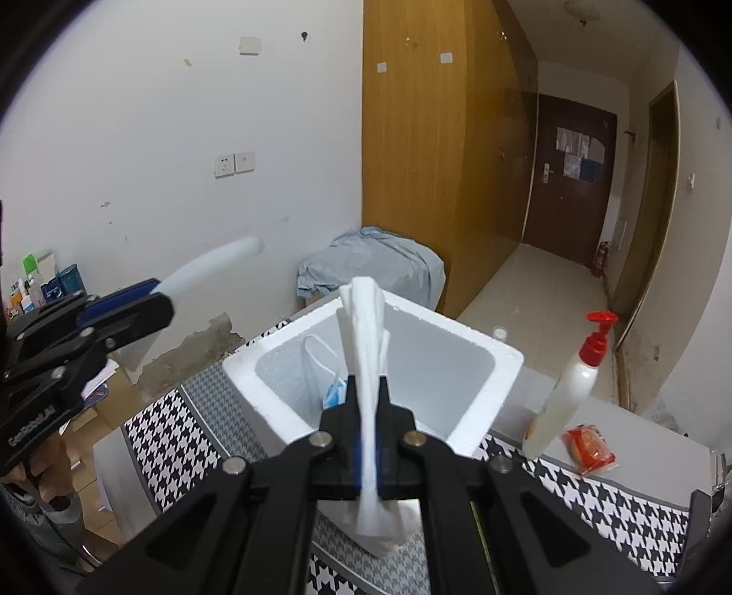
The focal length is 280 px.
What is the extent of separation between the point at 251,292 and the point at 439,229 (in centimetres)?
94.7

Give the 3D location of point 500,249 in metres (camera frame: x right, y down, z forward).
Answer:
(1.201, -0.558, 2.276)

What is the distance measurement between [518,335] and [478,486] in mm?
1887

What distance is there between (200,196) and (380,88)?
1027 millimetres

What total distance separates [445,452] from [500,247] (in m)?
2.541

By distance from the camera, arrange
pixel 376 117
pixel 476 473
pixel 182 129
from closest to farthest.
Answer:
pixel 476 473, pixel 182 129, pixel 376 117

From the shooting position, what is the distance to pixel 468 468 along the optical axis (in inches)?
2.64

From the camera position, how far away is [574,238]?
8.904ft

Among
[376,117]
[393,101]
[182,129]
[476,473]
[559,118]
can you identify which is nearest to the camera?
[476,473]

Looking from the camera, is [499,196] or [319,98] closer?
[319,98]

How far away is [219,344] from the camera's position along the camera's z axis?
1.144m

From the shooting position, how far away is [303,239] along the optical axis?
4.349ft

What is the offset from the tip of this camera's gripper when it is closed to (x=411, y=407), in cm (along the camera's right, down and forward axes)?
(5.1, 7.4, 17.8)

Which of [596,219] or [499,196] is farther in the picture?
[596,219]

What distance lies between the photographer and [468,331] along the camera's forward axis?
0.765 ft

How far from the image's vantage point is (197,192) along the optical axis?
824 millimetres

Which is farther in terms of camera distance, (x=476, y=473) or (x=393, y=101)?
(x=393, y=101)

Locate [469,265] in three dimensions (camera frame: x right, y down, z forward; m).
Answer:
(0.629, -0.283, 1.625)

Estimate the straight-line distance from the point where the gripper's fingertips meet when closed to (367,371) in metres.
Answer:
0.034

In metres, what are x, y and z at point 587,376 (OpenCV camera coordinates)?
(0.214, 0.063, 0.204)

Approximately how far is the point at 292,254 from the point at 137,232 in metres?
0.747

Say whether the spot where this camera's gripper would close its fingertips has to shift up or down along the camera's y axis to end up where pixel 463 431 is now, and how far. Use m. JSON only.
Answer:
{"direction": "down", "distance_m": 0.035}

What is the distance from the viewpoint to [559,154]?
2.371 metres

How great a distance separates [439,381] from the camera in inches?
10.23

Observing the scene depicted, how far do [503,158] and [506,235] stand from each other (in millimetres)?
915

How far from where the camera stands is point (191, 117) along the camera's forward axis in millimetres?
665

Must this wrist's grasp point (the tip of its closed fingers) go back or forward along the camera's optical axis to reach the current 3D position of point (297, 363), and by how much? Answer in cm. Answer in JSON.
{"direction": "forward", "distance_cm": 10.6}
